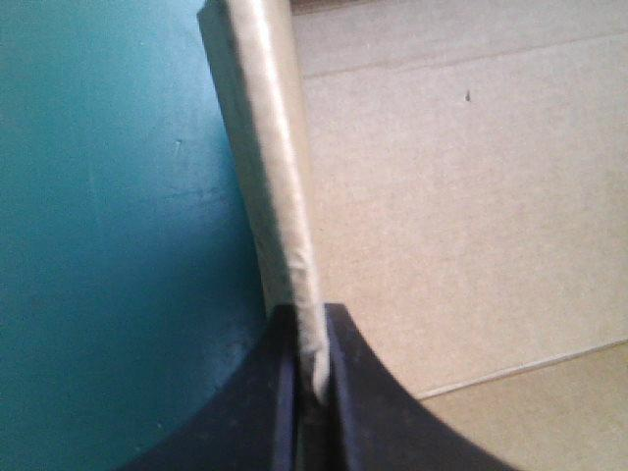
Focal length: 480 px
Does pixel x=279, y=425 lie farther from the camera than pixel x=194, y=240? Yes or no? -> no
Between pixel x=34, y=47 and pixel x=295, y=382, which is at greater depth? -> pixel x=34, y=47
How much distance separates the camera from pixel x=67, y=145? [cm] -> 23.0
Please compute the straight-line distance between pixel x=449, y=414 and pixel x=34, y=47. [cm] -> 25.3
What distance is pixel x=449, y=414 from the camera at? [cm] -> 21.2
Is the gap between the camera and pixel x=38, y=338 smaller than 40 centimeters? Yes or no? -> yes
